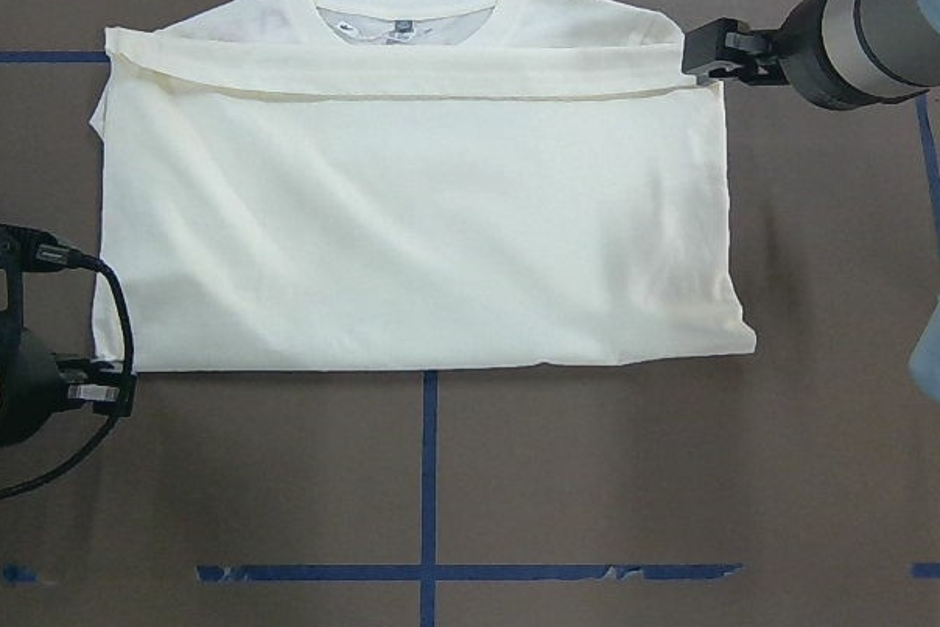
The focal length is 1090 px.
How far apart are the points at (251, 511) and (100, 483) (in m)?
0.111
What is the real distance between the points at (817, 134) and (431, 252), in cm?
33.0
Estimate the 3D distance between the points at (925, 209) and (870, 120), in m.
0.084
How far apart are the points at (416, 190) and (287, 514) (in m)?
0.258
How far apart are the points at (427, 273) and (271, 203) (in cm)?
13.4
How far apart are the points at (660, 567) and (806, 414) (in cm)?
15.5
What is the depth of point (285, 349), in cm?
79.1
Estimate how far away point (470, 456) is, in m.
0.786
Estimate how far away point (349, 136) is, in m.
0.864
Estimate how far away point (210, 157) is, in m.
0.848
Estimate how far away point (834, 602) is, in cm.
75.2
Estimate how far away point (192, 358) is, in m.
0.796
